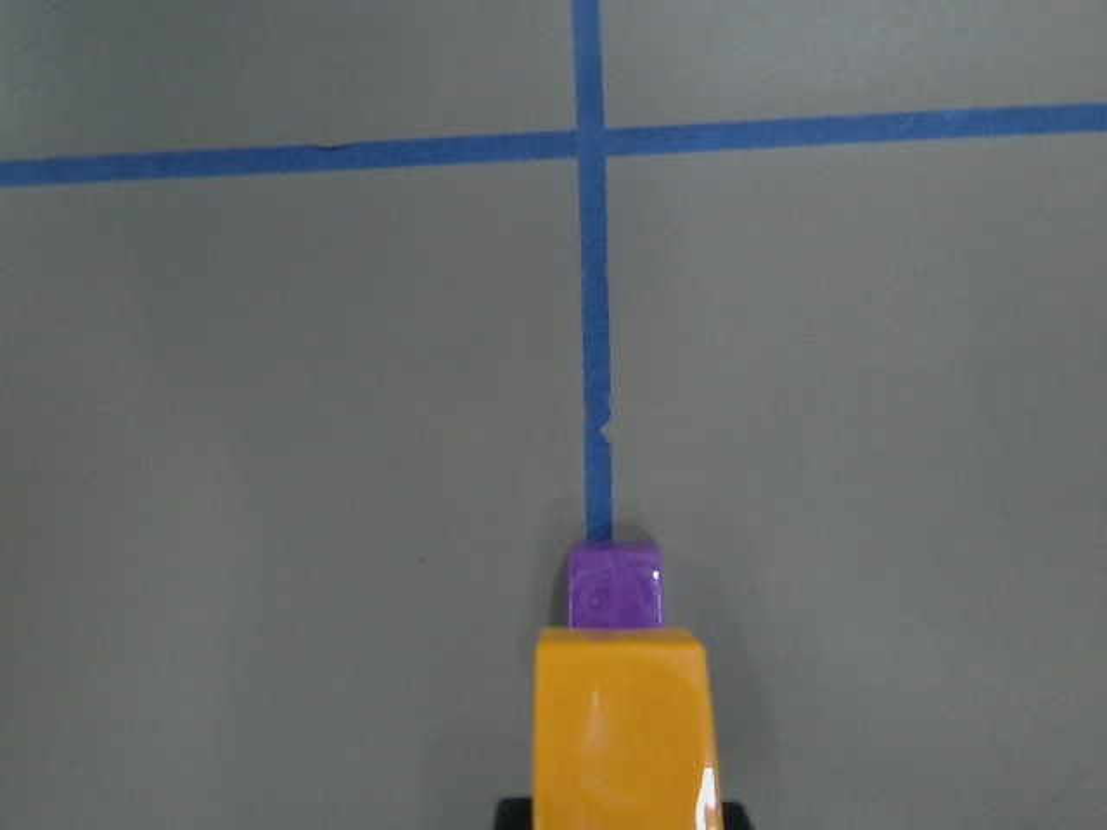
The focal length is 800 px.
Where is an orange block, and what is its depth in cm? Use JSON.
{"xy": [625, 721], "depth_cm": 18.7}
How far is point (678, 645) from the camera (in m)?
0.194
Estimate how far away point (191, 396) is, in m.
0.301
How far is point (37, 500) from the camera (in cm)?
30.5
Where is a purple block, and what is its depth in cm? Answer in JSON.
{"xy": [613, 578], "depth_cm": 27.0}
